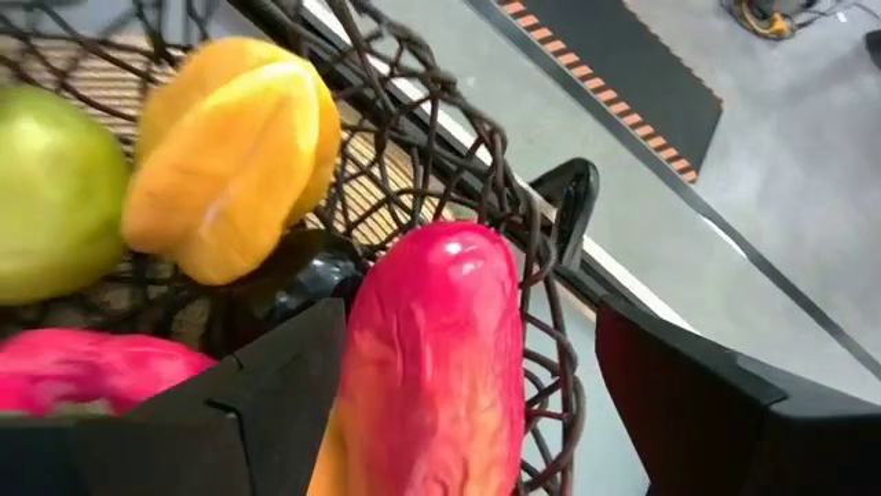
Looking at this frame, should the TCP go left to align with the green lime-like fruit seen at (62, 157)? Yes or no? yes
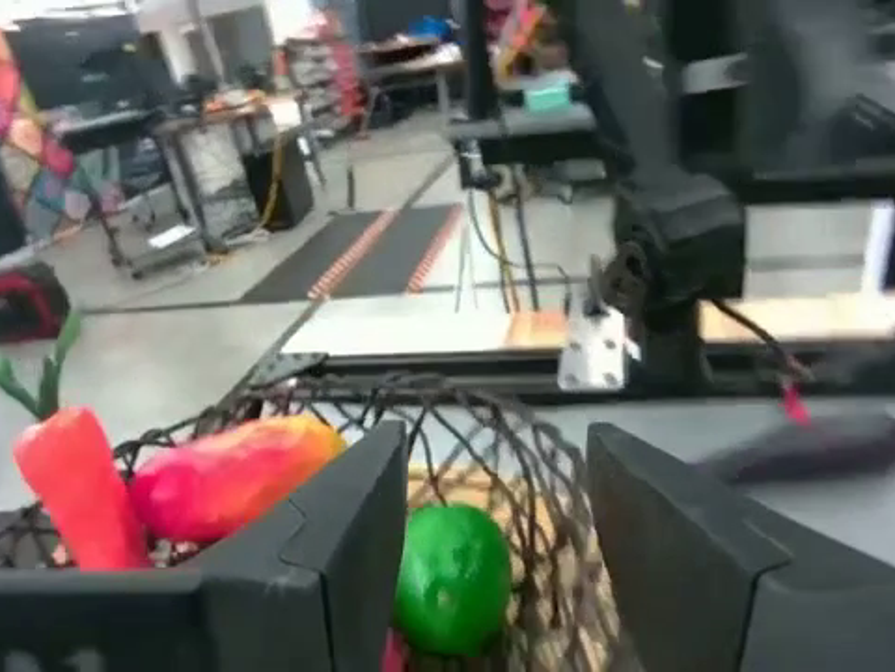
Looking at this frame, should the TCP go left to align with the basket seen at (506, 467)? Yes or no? no
